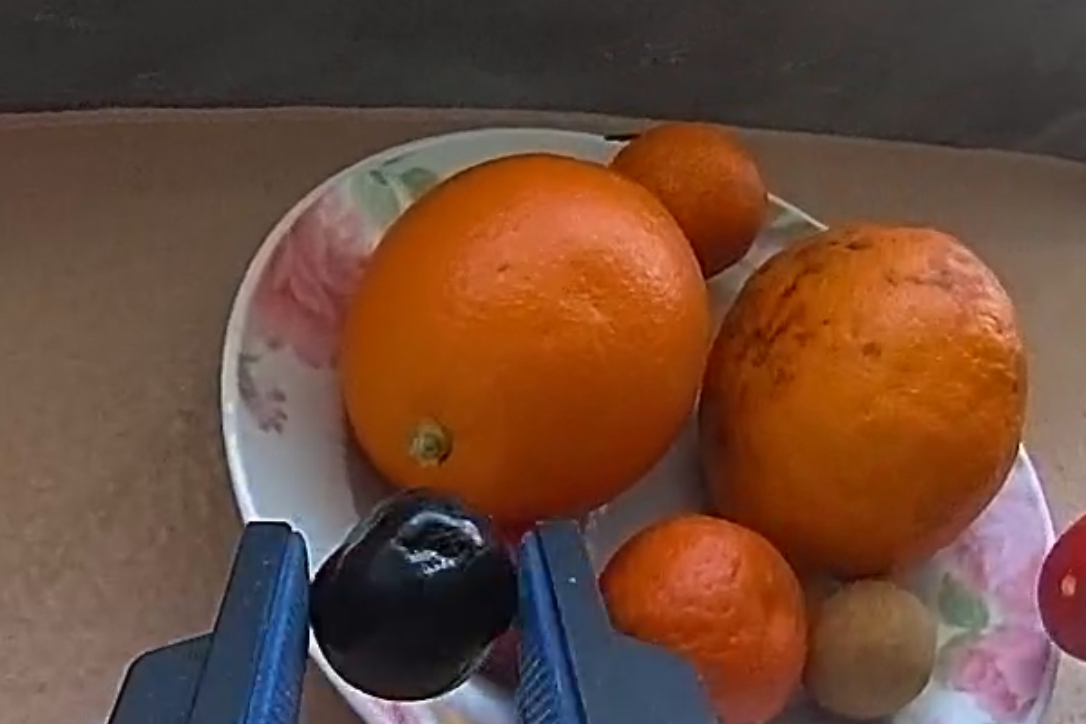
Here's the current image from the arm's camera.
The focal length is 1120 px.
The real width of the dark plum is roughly 2.4 cm.
